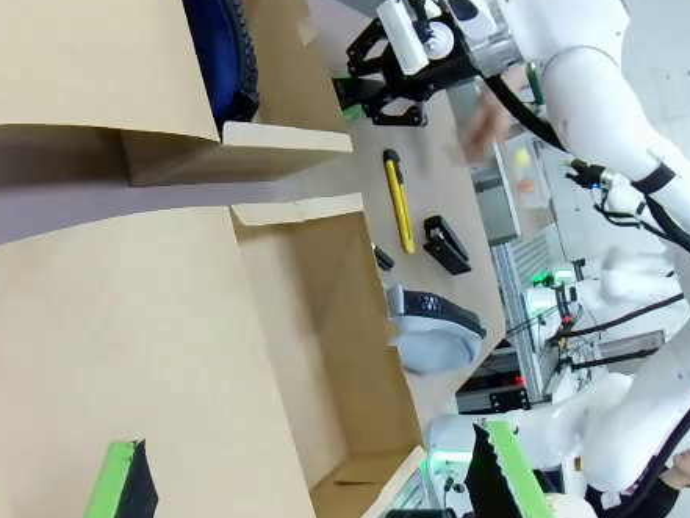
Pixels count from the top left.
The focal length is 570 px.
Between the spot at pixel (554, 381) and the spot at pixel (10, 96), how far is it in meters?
about 2.271 metres
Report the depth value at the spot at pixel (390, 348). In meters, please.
about 0.501 metres
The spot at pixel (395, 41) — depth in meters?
about 0.524 metres
